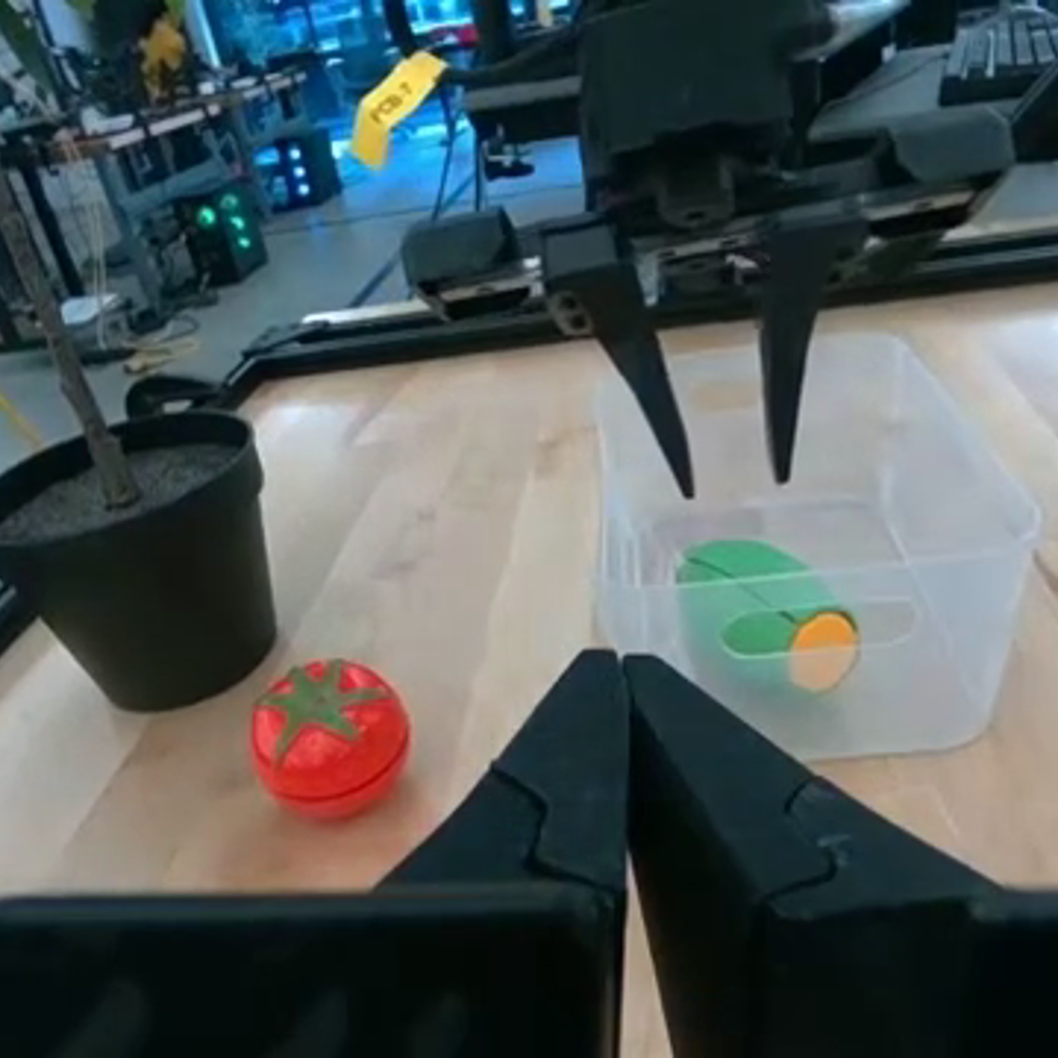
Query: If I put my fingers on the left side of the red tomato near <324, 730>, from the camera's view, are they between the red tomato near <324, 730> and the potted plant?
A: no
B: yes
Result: B
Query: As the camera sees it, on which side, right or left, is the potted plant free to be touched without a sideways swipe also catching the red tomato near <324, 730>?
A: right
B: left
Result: B
